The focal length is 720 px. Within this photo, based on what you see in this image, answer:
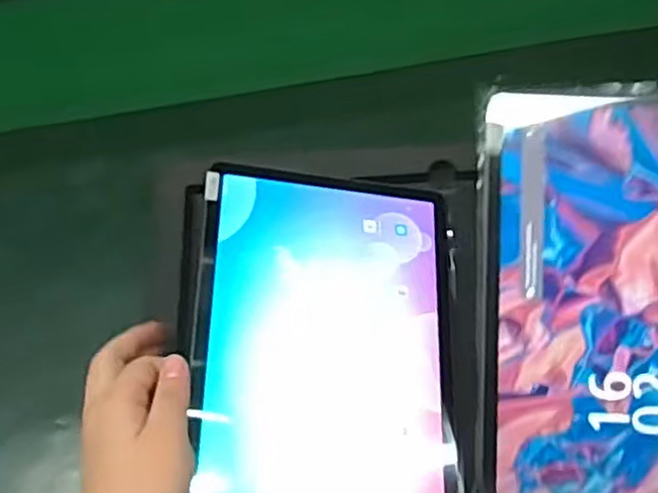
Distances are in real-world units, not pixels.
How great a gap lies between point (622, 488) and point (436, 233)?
0.21 meters

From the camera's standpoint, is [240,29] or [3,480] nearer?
[3,480]

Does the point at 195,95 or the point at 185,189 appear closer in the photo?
the point at 185,189

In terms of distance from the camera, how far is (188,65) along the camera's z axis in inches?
29.67

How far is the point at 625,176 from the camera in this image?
0.41 metres

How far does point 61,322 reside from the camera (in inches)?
21.80

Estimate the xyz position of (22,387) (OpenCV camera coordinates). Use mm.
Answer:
(-219, 103, 542)

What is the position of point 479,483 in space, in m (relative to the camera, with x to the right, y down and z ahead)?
(0.094, 0.148, 0.432)

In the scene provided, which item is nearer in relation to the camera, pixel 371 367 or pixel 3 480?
pixel 371 367

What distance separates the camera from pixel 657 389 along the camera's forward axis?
0.40 metres

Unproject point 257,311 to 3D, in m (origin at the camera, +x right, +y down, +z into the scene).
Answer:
(-0.043, 0.041, 0.452)

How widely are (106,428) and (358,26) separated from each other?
1.813 ft

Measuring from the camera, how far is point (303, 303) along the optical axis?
0.46 meters

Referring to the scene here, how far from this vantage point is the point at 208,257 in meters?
0.46

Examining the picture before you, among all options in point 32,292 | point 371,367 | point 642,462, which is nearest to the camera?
point 642,462

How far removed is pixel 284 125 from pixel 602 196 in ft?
0.93

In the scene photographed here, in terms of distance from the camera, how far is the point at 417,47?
805 millimetres

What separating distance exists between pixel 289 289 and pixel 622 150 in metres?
0.22

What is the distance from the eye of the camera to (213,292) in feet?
1.48

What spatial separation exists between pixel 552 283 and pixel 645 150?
0.312ft

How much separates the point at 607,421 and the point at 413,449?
120 millimetres

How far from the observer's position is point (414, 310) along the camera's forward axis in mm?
475

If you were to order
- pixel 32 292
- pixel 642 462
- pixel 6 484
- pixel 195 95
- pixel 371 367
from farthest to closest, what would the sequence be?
pixel 195 95 → pixel 32 292 → pixel 6 484 → pixel 371 367 → pixel 642 462
